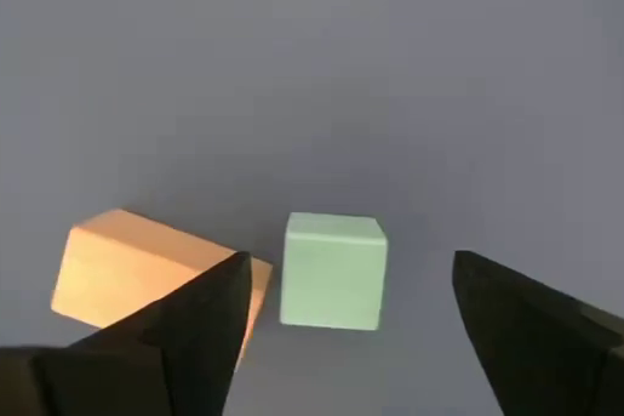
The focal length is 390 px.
**Am I closer to the mint-teal cube @ (335, 271) or to the salmon-orange block @ (143, 280)?
[a] the salmon-orange block [b] the mint-teal cube**
b

